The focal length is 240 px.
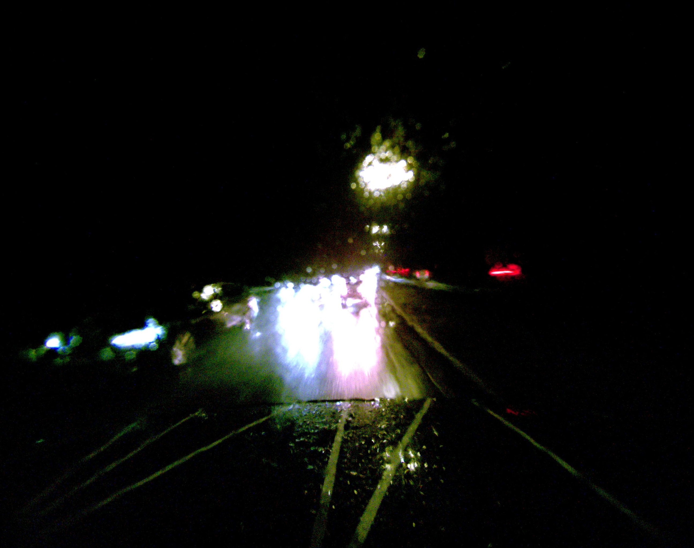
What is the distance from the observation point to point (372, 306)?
38.5 ft

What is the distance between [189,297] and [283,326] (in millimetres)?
3124

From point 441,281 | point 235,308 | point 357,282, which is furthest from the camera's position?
point 357,282

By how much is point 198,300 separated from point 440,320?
21.1 ft

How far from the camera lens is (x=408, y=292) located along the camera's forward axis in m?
15.0

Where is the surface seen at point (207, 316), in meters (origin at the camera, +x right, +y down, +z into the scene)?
(-3.04, 0.86, 5.24)

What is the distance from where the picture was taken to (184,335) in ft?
14.2

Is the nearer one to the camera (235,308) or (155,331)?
(155,331)

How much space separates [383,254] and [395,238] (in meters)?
29.8

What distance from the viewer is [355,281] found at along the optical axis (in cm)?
1313

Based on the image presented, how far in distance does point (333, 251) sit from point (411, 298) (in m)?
62.2

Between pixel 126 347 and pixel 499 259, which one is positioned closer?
pixel 126 347

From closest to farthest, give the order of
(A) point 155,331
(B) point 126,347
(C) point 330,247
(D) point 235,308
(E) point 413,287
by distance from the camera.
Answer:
(B) point 126,347
(A) point 155,331
(D) point 235,308
(E) point 413,287
(C) point 330,247

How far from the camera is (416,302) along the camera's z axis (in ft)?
35.8

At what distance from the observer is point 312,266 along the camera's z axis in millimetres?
61926

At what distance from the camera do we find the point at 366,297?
1323 cm

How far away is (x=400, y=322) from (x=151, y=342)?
20.2 ft

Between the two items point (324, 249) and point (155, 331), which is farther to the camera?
point (324, 249)

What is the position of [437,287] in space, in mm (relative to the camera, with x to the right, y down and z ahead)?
(4132, 499, 11365)

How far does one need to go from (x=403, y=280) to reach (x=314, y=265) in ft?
149

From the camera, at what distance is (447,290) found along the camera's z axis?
10.0 m

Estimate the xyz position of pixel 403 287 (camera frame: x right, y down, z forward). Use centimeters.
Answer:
(402, 81, 1790)

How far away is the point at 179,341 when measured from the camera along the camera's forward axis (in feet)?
14.4
